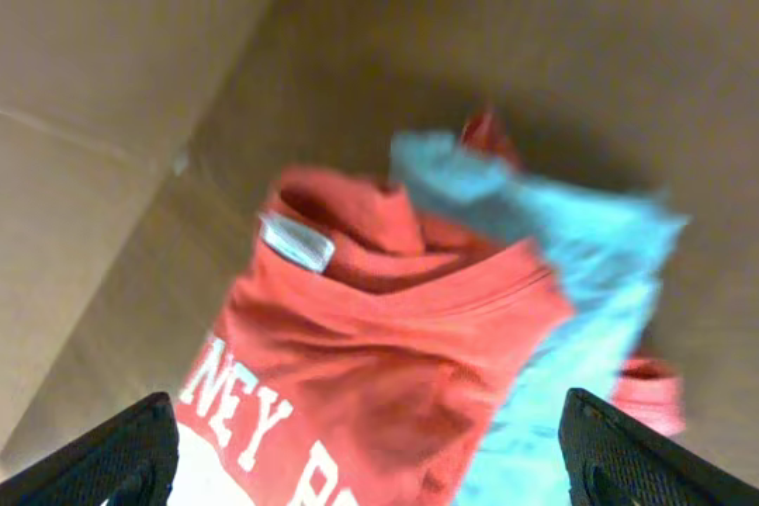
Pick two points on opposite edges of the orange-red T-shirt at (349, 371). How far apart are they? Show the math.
Actual size: about 17.0 cm
Opposite edges: (221, 312), (482, 433)
Size in pixels = sqrt((482 - 221)^2 + (433 - 312)^2) = 288 px
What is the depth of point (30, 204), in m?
0.41
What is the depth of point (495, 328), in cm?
21.5
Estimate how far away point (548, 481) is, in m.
0.25
